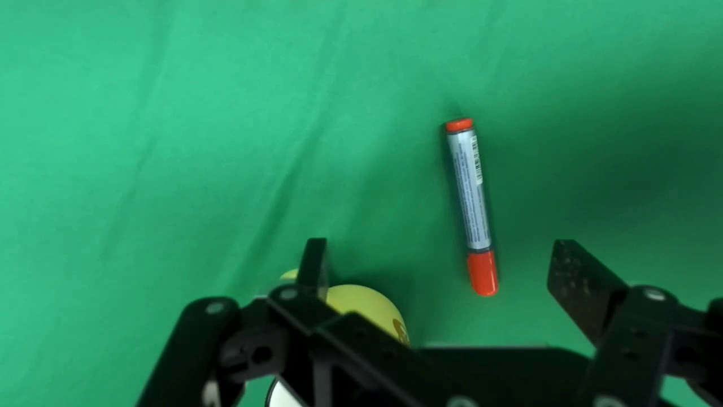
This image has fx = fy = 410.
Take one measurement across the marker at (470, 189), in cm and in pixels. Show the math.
Real size ≈ 12.8 cm
Endpoints: (459, 120), (487, 296)
Size in the image = √((487 - 459)² + (296 - 120)²) = 178 px
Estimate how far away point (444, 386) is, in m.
0.073
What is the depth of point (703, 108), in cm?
27.8
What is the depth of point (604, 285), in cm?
12.6
